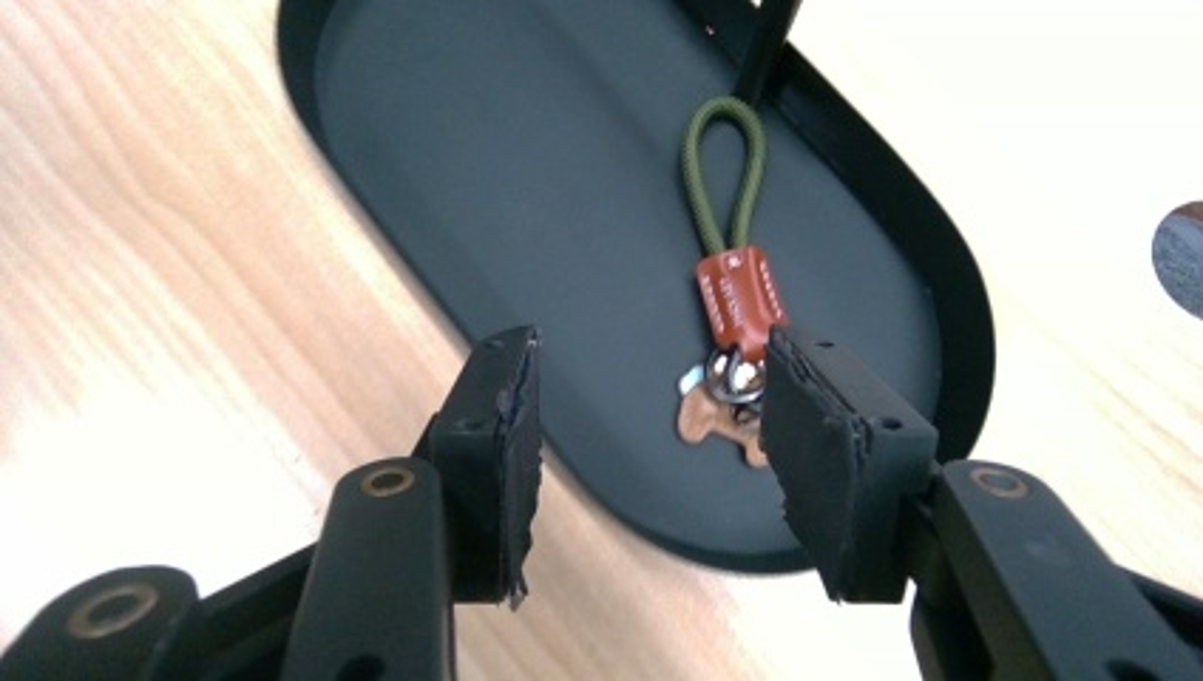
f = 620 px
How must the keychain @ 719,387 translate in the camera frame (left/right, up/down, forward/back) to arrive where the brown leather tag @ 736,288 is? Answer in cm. Right by 0.6 centimeters, up by 3.5 centimeters and forward by 0.2 centimeters.
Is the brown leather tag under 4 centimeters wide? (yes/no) Yes.
